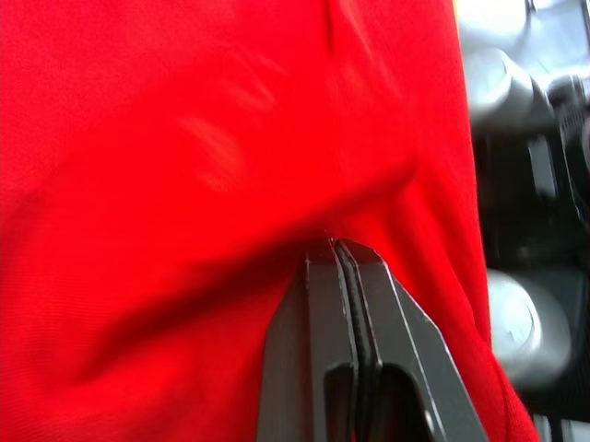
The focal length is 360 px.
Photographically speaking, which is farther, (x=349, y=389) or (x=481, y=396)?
(x=481, y=396)

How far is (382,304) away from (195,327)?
0.144 feet

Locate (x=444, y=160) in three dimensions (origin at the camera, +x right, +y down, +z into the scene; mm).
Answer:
(40, -16, 97)

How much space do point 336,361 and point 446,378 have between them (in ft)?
0.058

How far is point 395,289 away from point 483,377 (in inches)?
1.44

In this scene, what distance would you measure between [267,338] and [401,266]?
1.87 inches

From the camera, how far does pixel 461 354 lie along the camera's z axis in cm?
8.6

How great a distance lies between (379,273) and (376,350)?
0.057 ft

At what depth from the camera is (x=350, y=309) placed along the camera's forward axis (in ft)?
0.214

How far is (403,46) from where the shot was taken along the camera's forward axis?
104 mm

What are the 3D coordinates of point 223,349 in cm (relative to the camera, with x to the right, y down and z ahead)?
(-1.6, 2.9, 8.2)

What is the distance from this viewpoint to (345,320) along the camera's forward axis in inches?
2.48

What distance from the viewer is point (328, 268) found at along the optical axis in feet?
0.240

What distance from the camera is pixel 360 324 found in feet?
0.205

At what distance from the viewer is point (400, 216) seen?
0.095 meters

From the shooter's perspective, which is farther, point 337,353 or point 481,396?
point 481,396

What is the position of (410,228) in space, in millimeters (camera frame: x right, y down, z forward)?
(30, 2, 95)

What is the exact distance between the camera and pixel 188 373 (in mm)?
81

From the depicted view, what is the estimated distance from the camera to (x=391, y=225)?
0.095 meters
